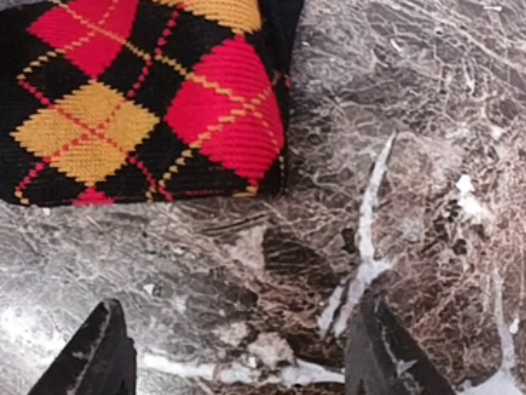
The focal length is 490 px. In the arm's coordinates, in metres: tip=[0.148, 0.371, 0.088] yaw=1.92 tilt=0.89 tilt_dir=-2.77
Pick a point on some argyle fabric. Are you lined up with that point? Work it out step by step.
Argyle fabric: pixel (140, 90)
Going straight down, the gripper lands at: (250, 315)
Offset right in the image ≈ -0.032 m
Offset up in the image ≈ 0.067 m
Image right, in the arm's axes = (cos(yaw), sin(yaw)) = (cos(1.92), sin(1.92)) = (-0.342, 0.940)
Image up, in the arm's axes = (-sin(yaw), cos(yaw)) = (-0.940, -0.342)
Move = offset right * image right + offset up * image up = -0.032 * (-0.342, 0.940) + 0.067 * (-0.940, -0.342) = (-0.052, -0.053) m
Goal = tip + move = (0.148, 0.371) + (-0.052, -0.053) = (0.096, 0.318) m
Length of the move = sqrt((-0.052)^2 + (-0.053)^2) = 0.074 m
Lined up (within 0.02 m)? 0.074 >= 0.02, so no
